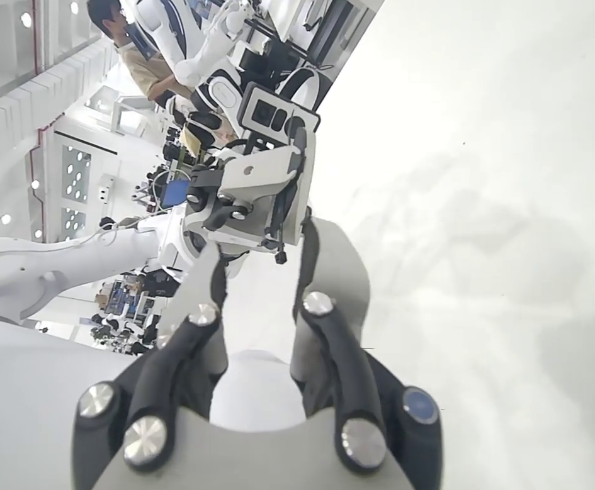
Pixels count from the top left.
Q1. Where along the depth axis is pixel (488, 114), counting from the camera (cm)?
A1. ~25.3 cm

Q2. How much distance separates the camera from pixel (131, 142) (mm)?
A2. ~4062 mm

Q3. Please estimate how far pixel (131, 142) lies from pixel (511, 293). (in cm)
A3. ~496.1 cm

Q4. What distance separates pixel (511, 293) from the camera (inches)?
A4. ~8.3 in

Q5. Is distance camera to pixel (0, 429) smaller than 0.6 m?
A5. yes

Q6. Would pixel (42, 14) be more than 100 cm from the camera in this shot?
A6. yes

